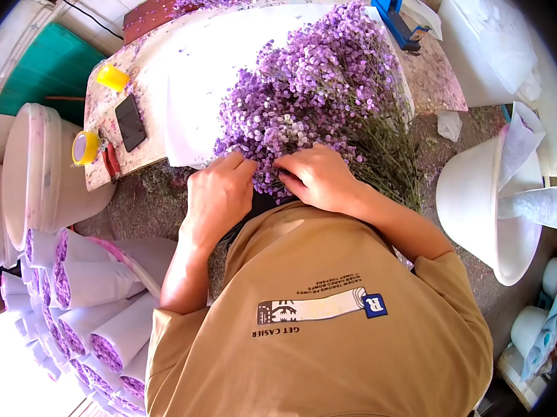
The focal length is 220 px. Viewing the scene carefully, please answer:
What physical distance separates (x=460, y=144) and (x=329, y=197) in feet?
5.042

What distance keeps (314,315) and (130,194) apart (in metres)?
1.389

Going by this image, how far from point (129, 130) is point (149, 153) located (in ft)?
3.884

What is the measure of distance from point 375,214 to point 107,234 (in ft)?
5.352

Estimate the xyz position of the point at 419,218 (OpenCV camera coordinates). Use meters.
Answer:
(0.231, 0.014, 0.296)

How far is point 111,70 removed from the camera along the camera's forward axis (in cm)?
35.5

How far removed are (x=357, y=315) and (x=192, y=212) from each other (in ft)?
0.775

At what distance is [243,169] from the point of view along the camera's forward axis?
28.2 cm

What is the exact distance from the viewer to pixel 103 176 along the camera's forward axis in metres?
0.472

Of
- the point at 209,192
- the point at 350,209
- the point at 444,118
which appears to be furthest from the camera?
the point at 444,118

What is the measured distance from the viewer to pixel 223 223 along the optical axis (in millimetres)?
275

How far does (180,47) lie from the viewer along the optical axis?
41.8cm

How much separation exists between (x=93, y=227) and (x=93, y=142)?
1247 mm

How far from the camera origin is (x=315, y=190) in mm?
296

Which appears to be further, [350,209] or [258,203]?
[258,203]

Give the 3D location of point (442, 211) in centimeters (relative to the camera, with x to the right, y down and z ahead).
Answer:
(87.1, 0.7, 89.5)

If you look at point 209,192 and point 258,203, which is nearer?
point 209,192

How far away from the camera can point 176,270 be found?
0.967 feet

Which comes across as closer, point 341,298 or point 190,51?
point 341,298

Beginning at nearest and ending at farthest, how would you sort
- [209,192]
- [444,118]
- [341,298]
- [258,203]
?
[341,298], [209,192], [258,203], [444,118]

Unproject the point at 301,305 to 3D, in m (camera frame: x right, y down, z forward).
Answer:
(0.026, 0.104, 0.214)

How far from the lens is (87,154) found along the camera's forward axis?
16.69 inches

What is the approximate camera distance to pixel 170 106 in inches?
17.08
